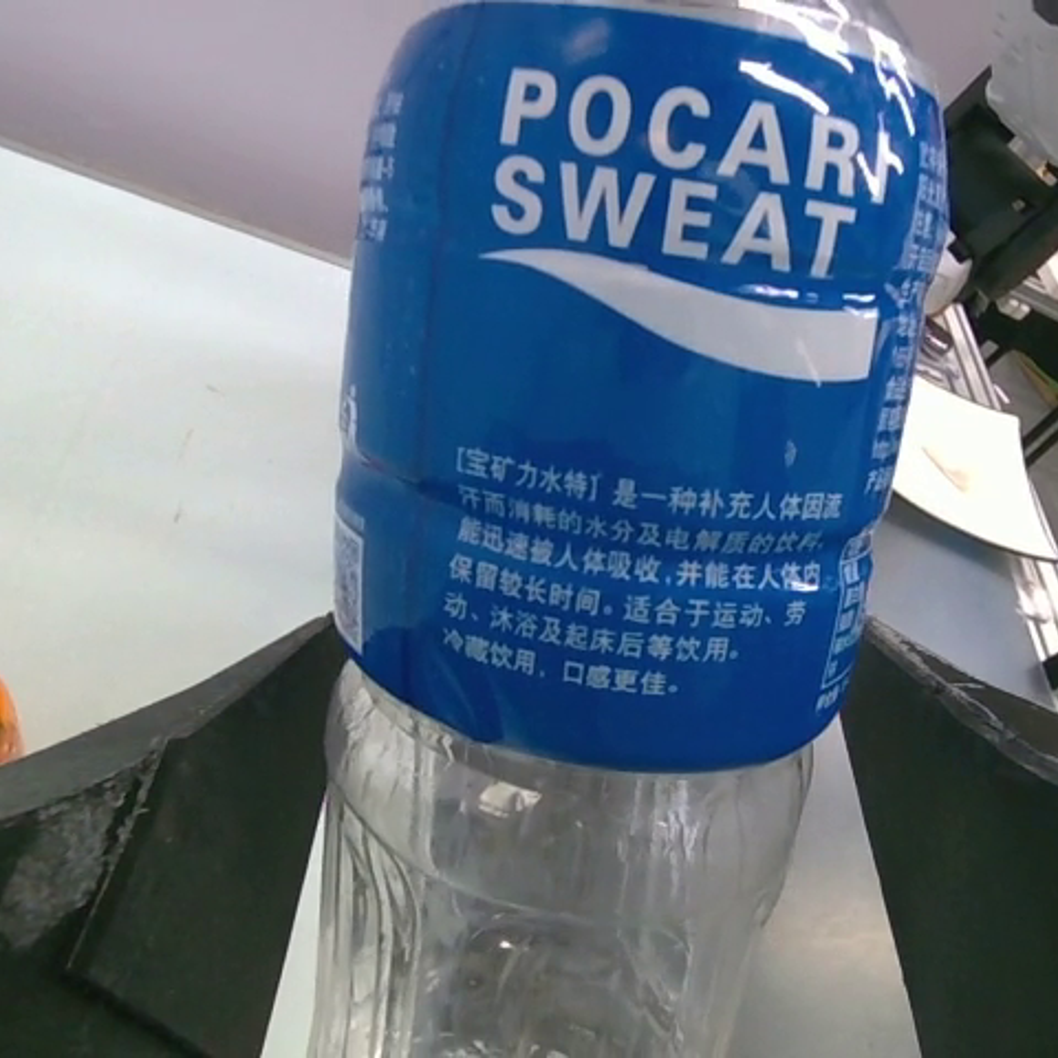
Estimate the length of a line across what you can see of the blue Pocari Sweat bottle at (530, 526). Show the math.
Actual size ≈ 5.5 cm
Endpoints: (339, 517), (869, 542)
Apparent size = √((869 - 339)² + (542 - 517)²) = 531 px
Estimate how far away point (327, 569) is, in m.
0.520
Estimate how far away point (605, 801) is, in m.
0.085
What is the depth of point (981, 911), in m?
0.093
